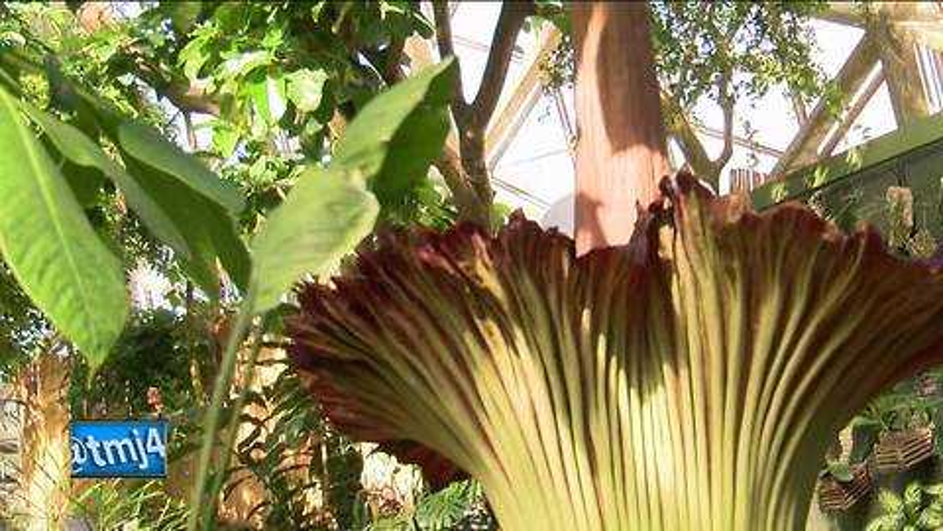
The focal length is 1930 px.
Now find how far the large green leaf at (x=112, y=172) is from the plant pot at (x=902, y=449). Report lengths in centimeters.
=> 225 cm
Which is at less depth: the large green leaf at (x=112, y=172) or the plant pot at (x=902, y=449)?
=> The large green leaf
